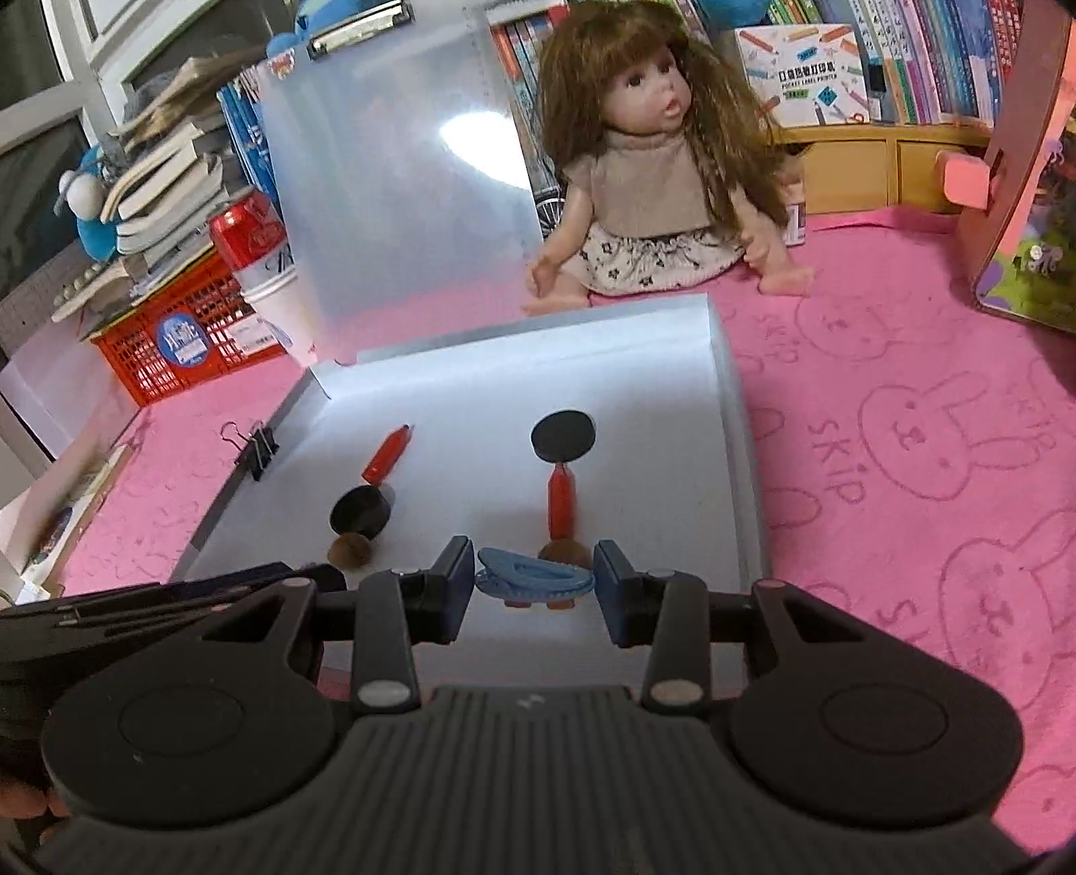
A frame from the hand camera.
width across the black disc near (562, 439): 1.4 in
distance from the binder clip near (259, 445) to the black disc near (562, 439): 8.4 in
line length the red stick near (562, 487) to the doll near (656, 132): 10.1 in
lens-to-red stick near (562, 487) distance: 9.3 in
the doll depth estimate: 11.9 in
